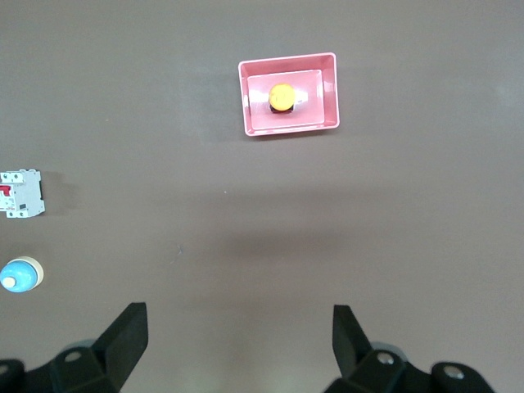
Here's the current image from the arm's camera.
(1) Left or right of the claw is the pink tray seen at [329, 91]?
Solution: right
(2) camera view, up or down, to get the fingers pointed at the pink tray seen at [329, 91]
Solution: up
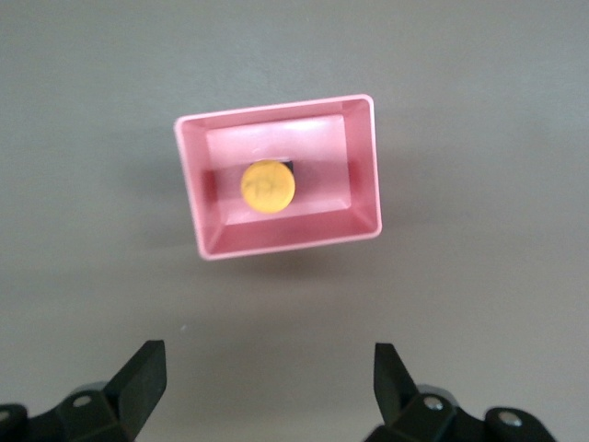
(3) Left or right of the claw is the tray seen at [363, 165]?
Solution: right
(4) camera view, up or down, to get the fingers pointed at the tray seen at [363, 165]
Solution: up
